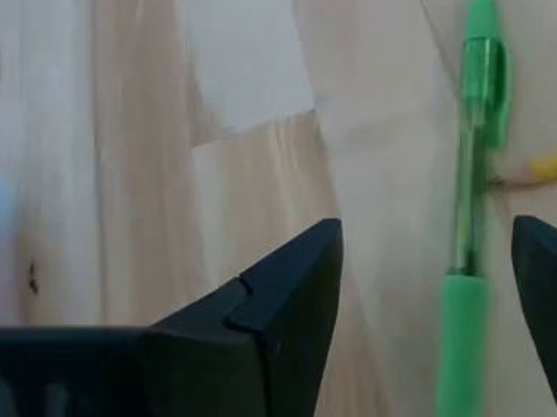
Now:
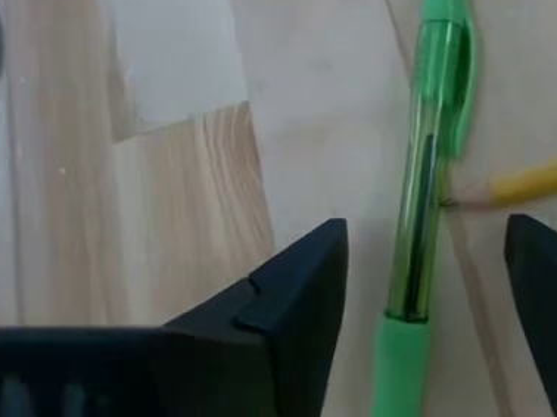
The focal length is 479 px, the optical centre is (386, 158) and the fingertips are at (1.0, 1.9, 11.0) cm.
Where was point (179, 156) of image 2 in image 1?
[253, 156]
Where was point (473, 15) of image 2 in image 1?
[506, 35]
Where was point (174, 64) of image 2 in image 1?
[248, 80]
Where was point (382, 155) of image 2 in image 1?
[435, 147]
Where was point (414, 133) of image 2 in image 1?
[463, 127]
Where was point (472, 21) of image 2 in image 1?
[505, 39]
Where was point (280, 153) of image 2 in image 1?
[345, 150]
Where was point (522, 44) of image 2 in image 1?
[547, 56]
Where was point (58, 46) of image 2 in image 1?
[141, 68]
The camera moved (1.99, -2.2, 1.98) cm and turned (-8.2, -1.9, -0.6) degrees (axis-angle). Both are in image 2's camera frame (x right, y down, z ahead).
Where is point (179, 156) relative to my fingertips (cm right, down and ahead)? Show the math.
In image 1: (253, 156)
Lens distortion: small
With the camera's turn undone = (253, 156) rotated by (8.2, 1.9, 0.6) degrees = (269, 86)
Parallax in x = 269 - 179 = 90 px
Pixels from centre = 269 - 386 = -117 px
Depth = (focal length × move right - pixels from centre × move ahead) / parallax = (479 × 1.99 - (-117) × 1.98) / 90 = (953.21 - (-231.66)) / 90 = 1184.87 / 90 = 13.2 cm
Right of the camera = (x - centre x) × depth / focal length = (179 - 386) × 13.2 / 479 = -5.7 cm
Down from the camera = (y - centre y) × depth / focal length = (156 - 158) × 13.2 / 479 = -0.1 cm
From the fingertips = (right, down, depth) - fingertips = (-5.7, -0.1, 13.2) - (1.0, 1.9, 11.0) = (-6.7, -2.0, 2.2) cm
Between the fingers? no
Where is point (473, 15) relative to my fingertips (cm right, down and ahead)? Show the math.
In image 1: (506, 35)
Lens distortion: small
With the camera's turn undone = (506, 35) rotated by (8.2, 1.9, 0.6) degrees = (531, -41)
Parallax in x = 531 - 473 = 58 px
Pixels from centre = 531 - 386 = 145 px
Depth = (focal length × move right - pixels from centre × move ahead) / parallax = (479 × 1.99 - 145 × 1.98) / 58 = (953.21 - 287.1) / 58 = 666.11 / 58 = 11.5 cm
Right of the camera = (x - centre x) × depth / focal length = (473 - 386) × 11.5 / 479 = 2.1 cm
Down from the camera = (y - centre y) × depth / focal length = (15 - 158) × 11.5 / 479 = -3.4 cm
From the fingertips = (right, down, depth) - fingertips = (2.1, -3.4, 11.5) - (1.0, 1.9, 11.0) = (1.1, -5.3, 0.5) cm
Between the fingers? no
